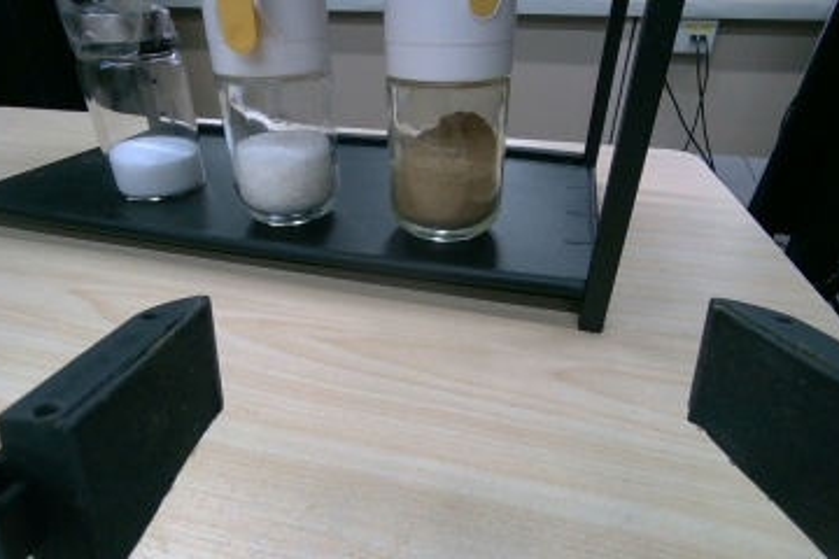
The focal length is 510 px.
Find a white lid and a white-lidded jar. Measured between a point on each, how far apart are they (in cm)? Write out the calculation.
White lid: pixel (446, 36), depth ≈ 20.9 cm
White-lidded jar: pixel (264, 33), depth ≈ 22.4 cm
Difference across the image ≈ 8.0 cm
Depth difference = 22.4 − 20.9 = 1.5 cm
Straight-line distance = √(difference across the image² + depth difference²) = √(8.0² + 1.5²) = 8.1 cm
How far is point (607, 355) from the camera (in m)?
0.21
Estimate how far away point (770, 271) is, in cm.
26.6
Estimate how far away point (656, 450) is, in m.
0.17
